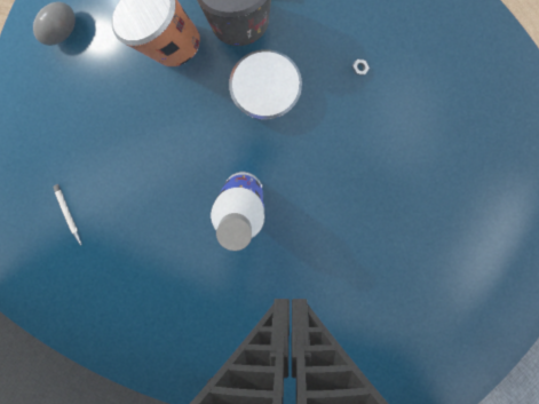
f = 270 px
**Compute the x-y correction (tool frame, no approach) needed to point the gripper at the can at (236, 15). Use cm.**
5.0 cm left, then 16.7 cm up

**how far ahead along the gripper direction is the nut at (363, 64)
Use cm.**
28.4 cm

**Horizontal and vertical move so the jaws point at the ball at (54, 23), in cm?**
31.1 cm left, then 23.2 cm up

